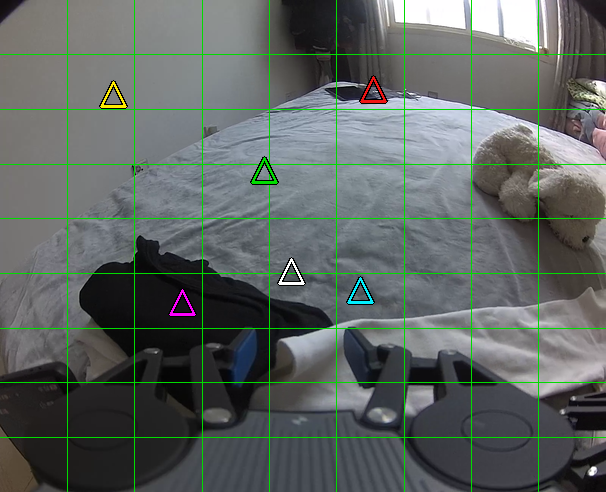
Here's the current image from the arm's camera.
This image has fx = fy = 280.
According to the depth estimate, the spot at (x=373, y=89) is 123cm from the camera.
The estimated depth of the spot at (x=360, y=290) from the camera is 29cm.
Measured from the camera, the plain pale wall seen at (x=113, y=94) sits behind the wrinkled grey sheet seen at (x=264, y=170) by 39cm.
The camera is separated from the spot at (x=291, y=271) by 32cm.
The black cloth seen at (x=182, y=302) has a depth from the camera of 23cm.
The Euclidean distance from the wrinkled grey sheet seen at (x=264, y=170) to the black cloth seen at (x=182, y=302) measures 39cm.
